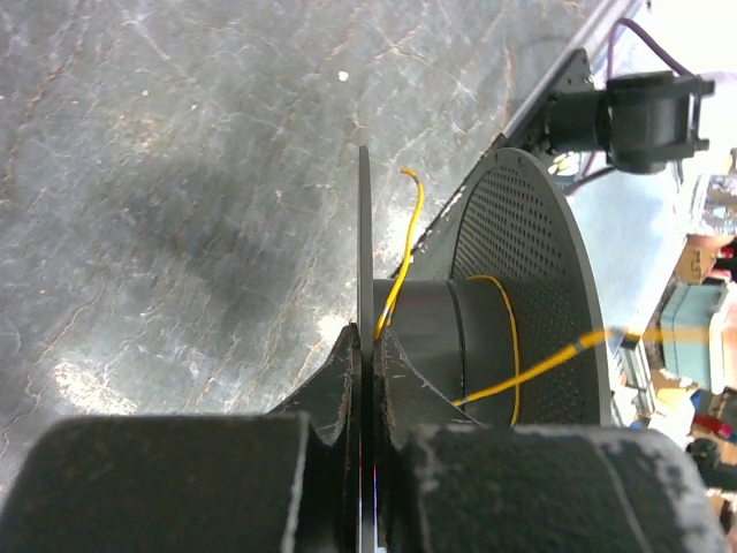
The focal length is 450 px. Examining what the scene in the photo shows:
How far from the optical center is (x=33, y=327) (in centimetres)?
22.8

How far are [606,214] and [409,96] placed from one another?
0.429 metres

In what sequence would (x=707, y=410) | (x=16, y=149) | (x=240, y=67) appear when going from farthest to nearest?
1. (x=707, y=410)
2. (x=240, y=67)
3. (x=16, y=149)

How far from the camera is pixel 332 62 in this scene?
0.314m

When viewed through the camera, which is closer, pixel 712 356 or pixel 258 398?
pixel 258 398

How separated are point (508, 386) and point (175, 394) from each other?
0.701 ft

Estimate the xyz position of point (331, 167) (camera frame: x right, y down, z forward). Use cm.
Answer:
(-3.3, -8.0, 33.0)

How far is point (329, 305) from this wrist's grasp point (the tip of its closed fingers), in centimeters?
20.5

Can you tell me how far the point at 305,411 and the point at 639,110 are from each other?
1.428ft

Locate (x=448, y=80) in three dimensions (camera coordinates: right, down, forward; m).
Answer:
(0.064, -0.173, 0.393)

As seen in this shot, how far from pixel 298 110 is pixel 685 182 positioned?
0.842 m

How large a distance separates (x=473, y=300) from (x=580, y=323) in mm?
59

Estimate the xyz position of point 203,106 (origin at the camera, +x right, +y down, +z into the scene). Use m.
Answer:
(-0.101, -0.100, 0.263)

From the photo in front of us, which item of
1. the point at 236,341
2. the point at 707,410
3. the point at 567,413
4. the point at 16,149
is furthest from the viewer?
the point at 707,410

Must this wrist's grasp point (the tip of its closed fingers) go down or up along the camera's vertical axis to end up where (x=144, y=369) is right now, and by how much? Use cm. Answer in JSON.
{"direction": "down", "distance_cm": 3.5}

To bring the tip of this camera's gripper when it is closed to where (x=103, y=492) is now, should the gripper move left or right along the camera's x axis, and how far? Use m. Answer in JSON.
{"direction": "left", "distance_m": 0.016}

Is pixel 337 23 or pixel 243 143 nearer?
pixel 243 143

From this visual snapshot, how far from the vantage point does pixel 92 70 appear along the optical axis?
225mm

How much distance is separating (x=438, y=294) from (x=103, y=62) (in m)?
0.205

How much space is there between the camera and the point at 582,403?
0.125m

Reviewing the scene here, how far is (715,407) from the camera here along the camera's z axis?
3.786 metres

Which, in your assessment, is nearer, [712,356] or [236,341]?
[236,341]

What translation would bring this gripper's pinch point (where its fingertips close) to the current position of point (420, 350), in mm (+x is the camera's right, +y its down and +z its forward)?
(19, 8, 22)

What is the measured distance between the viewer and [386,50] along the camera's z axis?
343 millimetres

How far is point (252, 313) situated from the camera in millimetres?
309

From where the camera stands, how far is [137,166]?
24.6 cm

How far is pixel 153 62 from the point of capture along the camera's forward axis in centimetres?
24.2
